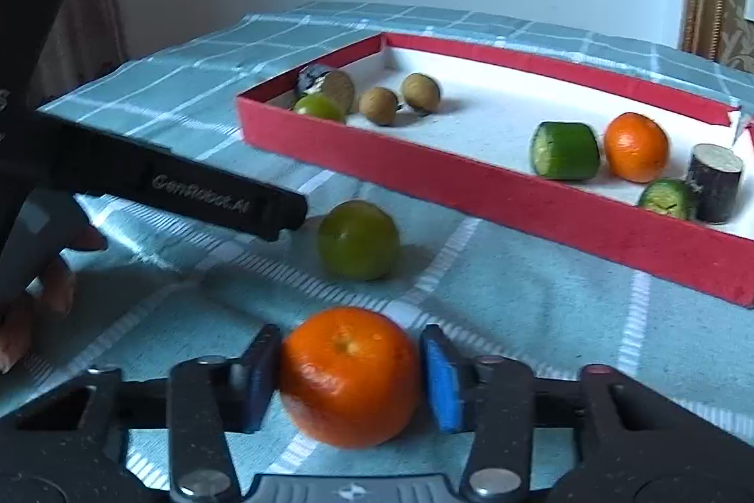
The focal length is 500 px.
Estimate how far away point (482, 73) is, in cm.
38.7
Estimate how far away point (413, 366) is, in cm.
13.7
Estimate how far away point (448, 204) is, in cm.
24.9
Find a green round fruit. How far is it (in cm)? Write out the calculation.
Position in the image: (357, 239)
Edges: (316, 243), (400, 238)
Apparent span = sqrt((400 - 316)**2 + (243 - 238)**2) = 84 px
Actual span ~ 3.4 cm
Depth = focal length * actual span / apparent span = 500 * 3.4 / 84 = 20.2 cm
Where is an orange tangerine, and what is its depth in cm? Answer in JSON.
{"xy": [350, 376], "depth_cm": 13.0}
